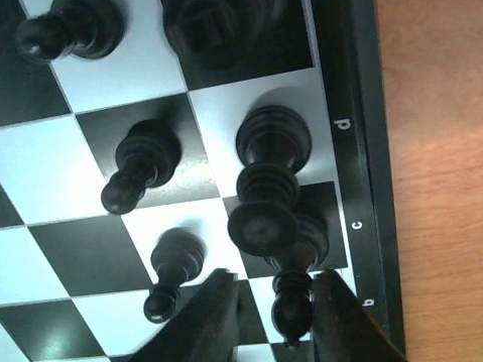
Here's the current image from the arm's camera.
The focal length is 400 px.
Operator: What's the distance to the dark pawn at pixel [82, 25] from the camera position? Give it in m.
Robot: The dark pawn at pixel [82, 25] is at a depth of 0.080 meters.
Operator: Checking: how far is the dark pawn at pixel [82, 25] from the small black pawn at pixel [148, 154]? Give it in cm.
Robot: Going straight from the dark pawn at pixel [82, 25] to the small black pawn at pixel [148, 154] covers 3.3 centimeters.
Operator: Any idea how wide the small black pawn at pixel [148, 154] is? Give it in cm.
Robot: For the small black pawn at pixel [148, 154], the width is 1.4 centimeters.
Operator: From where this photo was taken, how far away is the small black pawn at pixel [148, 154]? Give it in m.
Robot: The small black pawn at pixel [148, 154] is at a depth of 0.098 meters.
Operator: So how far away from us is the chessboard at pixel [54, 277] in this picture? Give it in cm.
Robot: The estimated depth of the chessboard at pixel [54, 277] from the camera is 13.0 centimeters.
